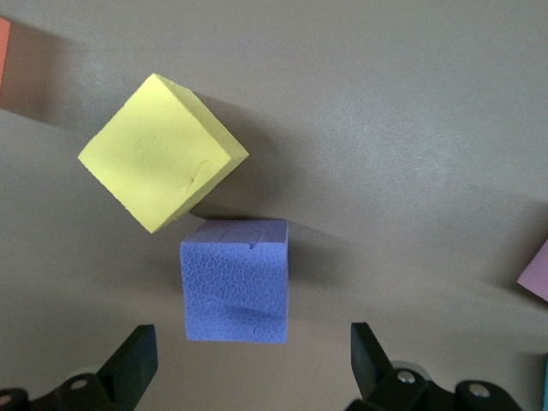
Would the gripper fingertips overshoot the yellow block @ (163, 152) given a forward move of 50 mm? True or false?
True
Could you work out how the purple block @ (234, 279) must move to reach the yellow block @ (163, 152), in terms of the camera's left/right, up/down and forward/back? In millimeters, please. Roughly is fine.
Left: 36 mm, up: 68 mm and back: 9 mm
